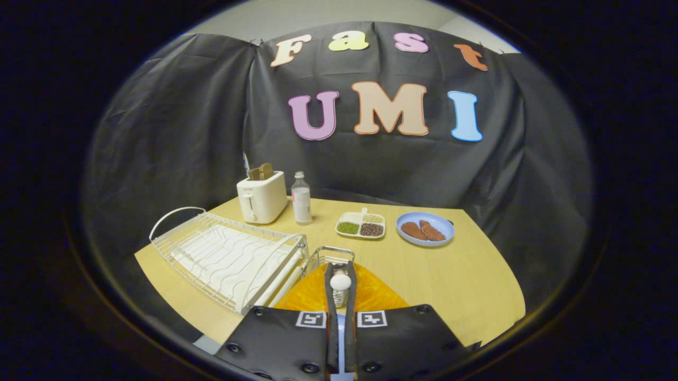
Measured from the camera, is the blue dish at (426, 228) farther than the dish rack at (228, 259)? Yes.
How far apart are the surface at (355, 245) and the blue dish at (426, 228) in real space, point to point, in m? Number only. 0.237
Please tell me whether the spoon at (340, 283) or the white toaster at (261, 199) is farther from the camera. white toaster
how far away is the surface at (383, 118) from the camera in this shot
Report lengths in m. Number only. 0.723
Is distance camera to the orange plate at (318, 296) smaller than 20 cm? Yes.
